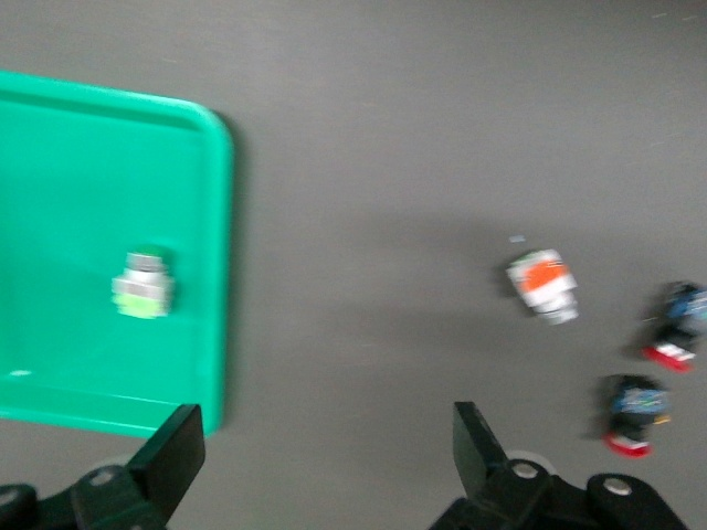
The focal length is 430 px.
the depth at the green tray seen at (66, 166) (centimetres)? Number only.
37.6
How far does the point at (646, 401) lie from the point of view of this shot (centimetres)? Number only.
40.3
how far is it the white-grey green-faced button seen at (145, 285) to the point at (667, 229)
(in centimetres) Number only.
46.7
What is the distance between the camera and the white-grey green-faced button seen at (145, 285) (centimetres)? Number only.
37.8
